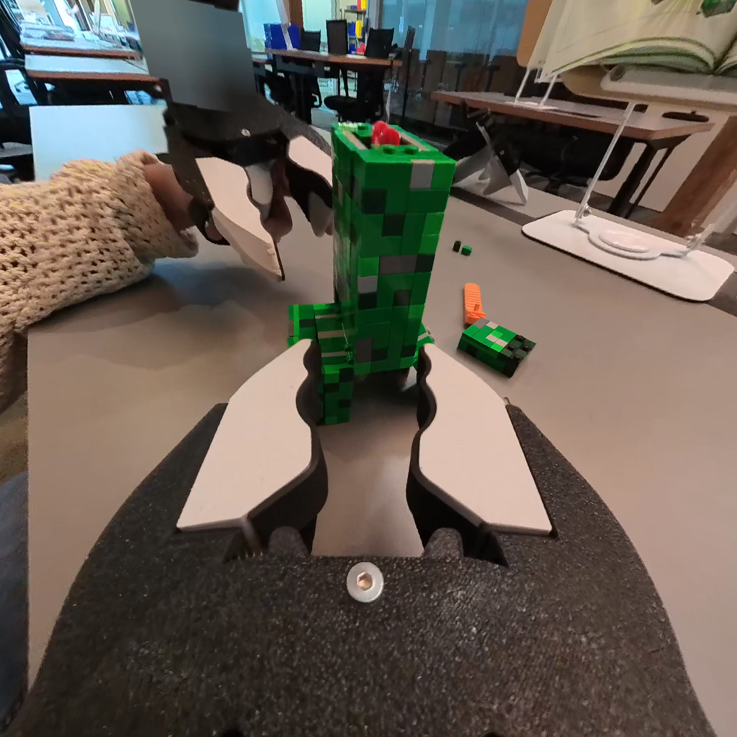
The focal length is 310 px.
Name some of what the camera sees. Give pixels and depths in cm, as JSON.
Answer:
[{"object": "grey table", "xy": [598, 379], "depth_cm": 24.2}]

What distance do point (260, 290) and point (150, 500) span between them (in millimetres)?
264

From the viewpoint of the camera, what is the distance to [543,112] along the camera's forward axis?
136.9 cm

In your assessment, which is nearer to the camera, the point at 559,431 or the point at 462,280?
the point at 559,431

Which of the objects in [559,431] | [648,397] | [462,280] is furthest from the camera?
[462,280]

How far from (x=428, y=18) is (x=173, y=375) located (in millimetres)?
5839

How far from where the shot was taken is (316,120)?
4.48m

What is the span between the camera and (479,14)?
11.540 feet

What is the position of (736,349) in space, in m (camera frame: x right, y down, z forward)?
(0.332, -0.017, 0.279)

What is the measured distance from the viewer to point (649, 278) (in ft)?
1.17

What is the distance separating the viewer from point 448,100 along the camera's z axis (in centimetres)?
172.2

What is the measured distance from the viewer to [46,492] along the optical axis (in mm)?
159

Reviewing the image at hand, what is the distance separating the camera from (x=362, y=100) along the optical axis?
2800mm

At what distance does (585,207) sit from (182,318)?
53.4 cm

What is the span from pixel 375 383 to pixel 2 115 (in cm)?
311.8

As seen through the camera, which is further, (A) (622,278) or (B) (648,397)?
(A) (622,278)

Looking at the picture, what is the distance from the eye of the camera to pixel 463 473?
0.07m

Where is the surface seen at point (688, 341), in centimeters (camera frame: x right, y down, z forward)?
(29.3, -2.5, 28.3)
